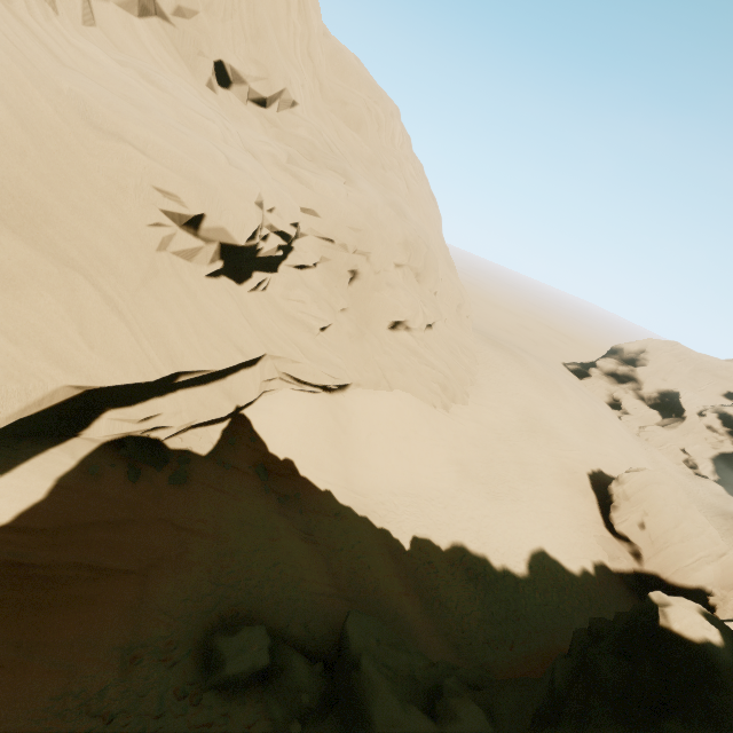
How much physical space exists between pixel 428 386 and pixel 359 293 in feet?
29.4

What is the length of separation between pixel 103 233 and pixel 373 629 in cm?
1375

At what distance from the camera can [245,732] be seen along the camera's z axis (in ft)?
29.3

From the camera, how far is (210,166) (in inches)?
462

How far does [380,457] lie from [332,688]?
13.2m

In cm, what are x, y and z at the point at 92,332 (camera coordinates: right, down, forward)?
(-685, -84, 915)

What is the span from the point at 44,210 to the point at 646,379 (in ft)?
294

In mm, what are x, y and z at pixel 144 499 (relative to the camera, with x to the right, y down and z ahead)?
(-7053, 4246, 11664)

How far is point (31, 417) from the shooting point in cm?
929

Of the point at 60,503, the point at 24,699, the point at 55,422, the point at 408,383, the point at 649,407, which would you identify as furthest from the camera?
the point at 649,407

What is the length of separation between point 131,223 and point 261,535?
1150 centimetres

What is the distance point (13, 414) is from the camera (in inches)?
306

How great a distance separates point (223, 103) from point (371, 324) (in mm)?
13559

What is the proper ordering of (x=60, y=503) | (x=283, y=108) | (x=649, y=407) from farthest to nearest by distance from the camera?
(x=649, y=407) → (x=283, y=108) → (x=60, y=503)

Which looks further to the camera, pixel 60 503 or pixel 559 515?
pixel 559 515

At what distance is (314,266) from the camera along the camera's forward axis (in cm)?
1952

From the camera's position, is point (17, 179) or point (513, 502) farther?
point (513, 502)

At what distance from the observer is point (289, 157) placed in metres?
18.1

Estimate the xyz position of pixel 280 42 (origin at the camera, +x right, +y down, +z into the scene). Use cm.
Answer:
(-459, -1717, 1945)

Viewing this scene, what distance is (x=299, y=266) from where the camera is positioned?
748 inches

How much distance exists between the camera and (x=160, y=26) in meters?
14.4

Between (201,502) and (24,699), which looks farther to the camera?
(201,502)

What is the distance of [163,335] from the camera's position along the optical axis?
36.8 ft
